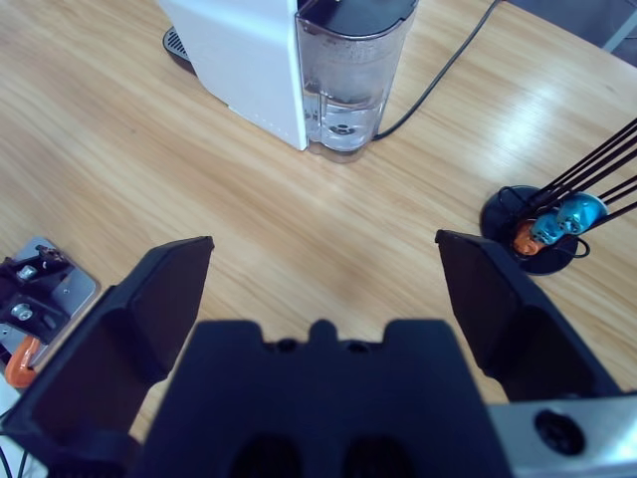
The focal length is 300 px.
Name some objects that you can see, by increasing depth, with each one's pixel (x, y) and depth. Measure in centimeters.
- blue coffee capsule: [579, 211]; 24.6 cm
- white coffee machine: [316, 74]; 26.2 cm
- blue coffee capsule: [545, 229]; 27.8 cm

